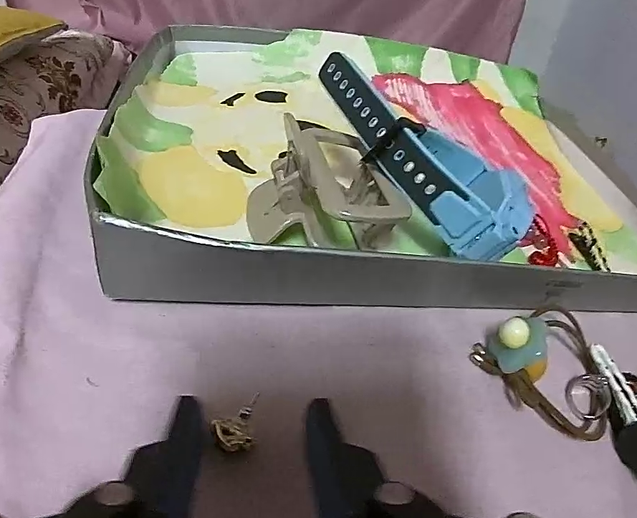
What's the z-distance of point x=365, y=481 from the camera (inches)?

~3.2 inches

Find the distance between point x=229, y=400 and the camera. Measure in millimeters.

~127 millimeters

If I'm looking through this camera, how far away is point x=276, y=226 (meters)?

~0.170 meters

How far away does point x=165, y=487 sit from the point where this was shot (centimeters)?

~7.3 centimeters

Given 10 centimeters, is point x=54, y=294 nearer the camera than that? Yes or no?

No

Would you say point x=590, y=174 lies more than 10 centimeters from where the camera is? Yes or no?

Yes

